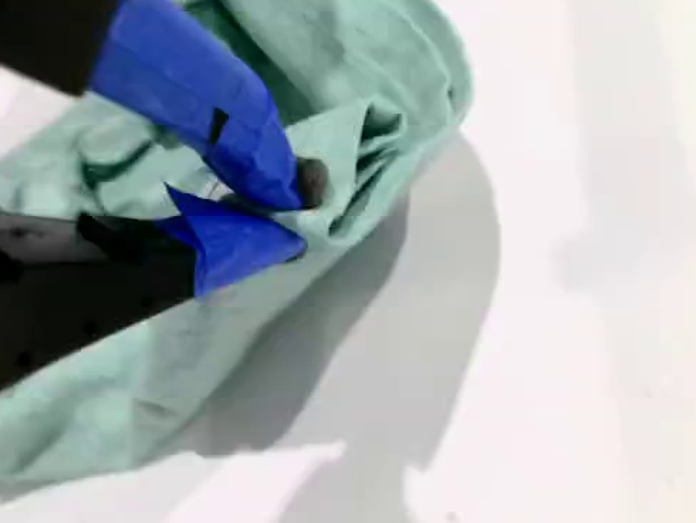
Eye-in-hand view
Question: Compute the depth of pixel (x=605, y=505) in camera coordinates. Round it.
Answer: 13 centimetres

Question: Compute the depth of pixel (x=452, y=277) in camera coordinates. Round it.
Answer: 16 centimetres

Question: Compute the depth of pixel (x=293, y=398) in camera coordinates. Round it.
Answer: 16 centimetres

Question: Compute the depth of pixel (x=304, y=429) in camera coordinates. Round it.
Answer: 16 centimetres

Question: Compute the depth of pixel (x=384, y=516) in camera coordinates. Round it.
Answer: 14 centimetres

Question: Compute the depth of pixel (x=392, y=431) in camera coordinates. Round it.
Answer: 15 centimetres

